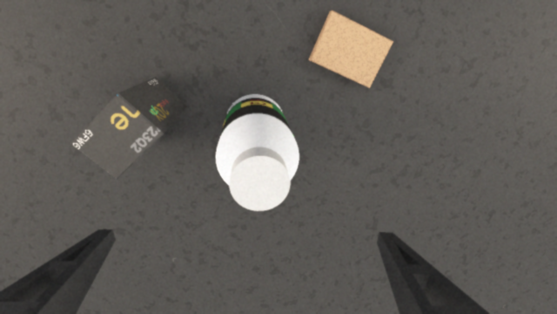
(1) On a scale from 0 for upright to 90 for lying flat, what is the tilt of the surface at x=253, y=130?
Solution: 28 deg
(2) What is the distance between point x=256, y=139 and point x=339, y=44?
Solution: 0.12 m
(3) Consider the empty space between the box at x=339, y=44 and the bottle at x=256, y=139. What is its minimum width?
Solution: 0.04 m
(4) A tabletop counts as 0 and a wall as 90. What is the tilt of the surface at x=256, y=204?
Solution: 0 deg
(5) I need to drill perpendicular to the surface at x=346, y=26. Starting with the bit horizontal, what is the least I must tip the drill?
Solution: 90 deg
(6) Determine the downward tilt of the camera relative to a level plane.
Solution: 68 deg
